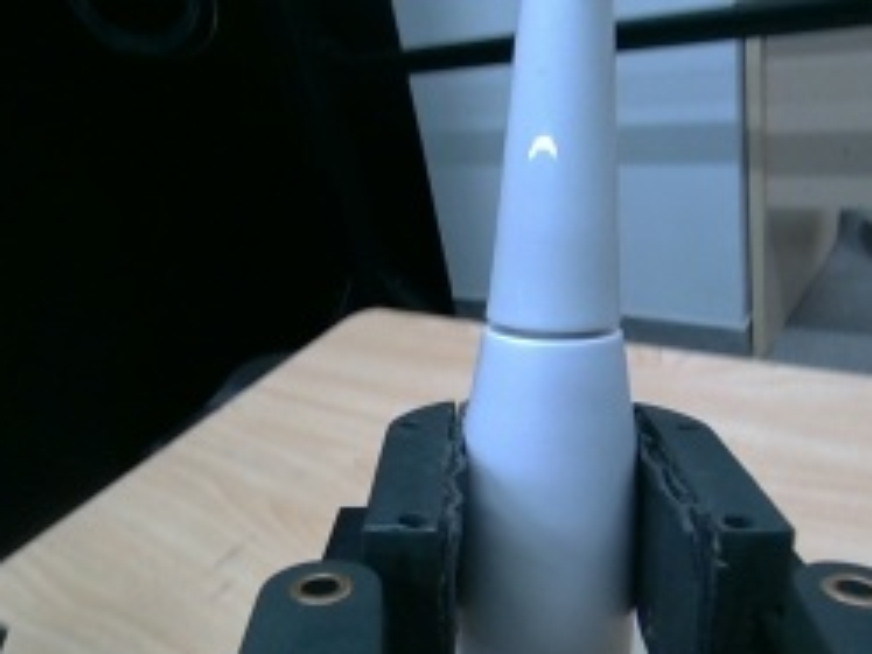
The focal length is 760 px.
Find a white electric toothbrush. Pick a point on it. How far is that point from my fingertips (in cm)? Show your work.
Where the fingertips would meet: at (538, 463), depth ≈ 11.2 cm
White electric toothbrush: at (548, 410), depth ≈ 8.9 cm
Ahead = object depth - fingertip depth = 8.9 - 11.2 = -2.3 cm
Right of the fingertips ≈ -0.1 cm
Down from the fingertips ≈ -0.7 cm
Distance = √(ahead² + right² + down²) = √((-2.3)² + (-0.1)² + (-0.7)²) = 2.4 cm
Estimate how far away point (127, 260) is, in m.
1.271
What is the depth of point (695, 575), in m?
0.075
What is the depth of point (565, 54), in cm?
8.5
